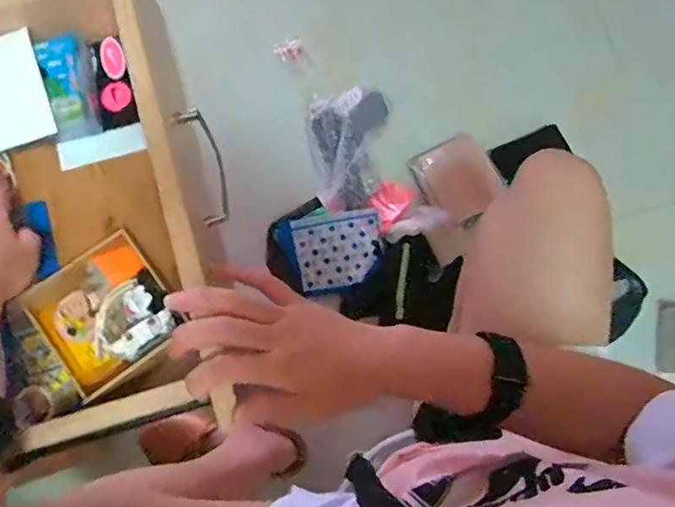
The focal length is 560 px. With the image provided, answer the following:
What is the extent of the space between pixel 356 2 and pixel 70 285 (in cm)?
106.3

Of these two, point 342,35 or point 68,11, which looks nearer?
point 68,11

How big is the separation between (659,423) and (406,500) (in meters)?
0.196

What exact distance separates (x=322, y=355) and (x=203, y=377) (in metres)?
0.082

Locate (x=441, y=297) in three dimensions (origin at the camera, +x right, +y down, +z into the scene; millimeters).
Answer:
(164, 69, 871)

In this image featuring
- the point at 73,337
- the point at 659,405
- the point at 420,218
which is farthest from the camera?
the point at 420,218

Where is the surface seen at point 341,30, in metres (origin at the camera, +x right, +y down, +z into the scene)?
(0.010, -0.555, 1.387)

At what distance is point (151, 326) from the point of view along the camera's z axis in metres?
0.429

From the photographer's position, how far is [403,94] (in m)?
1.373

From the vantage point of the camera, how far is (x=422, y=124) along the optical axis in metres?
1.376

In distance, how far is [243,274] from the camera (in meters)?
0.421

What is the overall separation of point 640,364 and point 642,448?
22.69 inches

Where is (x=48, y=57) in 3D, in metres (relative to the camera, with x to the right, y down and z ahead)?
(-0.254, -0.172, 0.494)

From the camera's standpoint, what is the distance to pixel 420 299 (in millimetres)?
887

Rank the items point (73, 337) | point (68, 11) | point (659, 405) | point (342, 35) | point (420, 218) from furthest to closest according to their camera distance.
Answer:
point (342, 35), point (420, 218), point (68, 11), point (73, 337), point (659, 405)

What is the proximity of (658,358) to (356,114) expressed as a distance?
0.618 m

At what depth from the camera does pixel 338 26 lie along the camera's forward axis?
54.57 inches

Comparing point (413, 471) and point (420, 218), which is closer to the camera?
point (413, 471)

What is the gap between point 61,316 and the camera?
452 mm

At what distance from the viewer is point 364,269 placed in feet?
2.945

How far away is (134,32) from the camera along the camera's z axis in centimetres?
41.5

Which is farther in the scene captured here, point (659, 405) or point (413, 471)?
point (413, 471)

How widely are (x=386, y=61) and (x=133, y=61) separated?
1035mm
